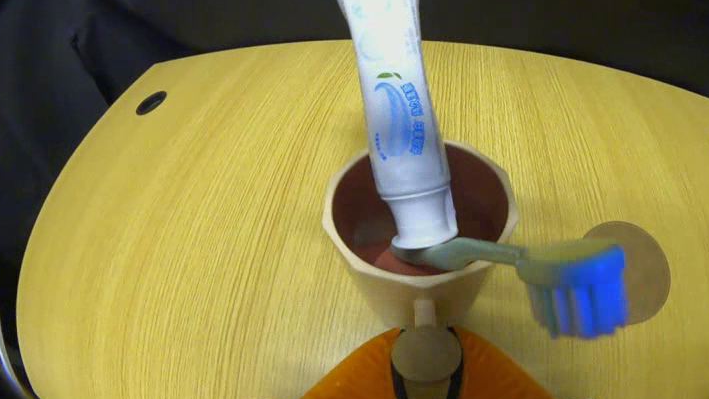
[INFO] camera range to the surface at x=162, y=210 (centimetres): 31
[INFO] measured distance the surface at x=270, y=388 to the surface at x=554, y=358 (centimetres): 22
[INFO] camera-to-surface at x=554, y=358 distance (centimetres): 18
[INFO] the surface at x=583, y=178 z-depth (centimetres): 24
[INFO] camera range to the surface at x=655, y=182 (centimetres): 22
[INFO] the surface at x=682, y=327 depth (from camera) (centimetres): 15
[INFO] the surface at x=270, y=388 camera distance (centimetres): 20
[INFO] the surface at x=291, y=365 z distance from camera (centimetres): 21
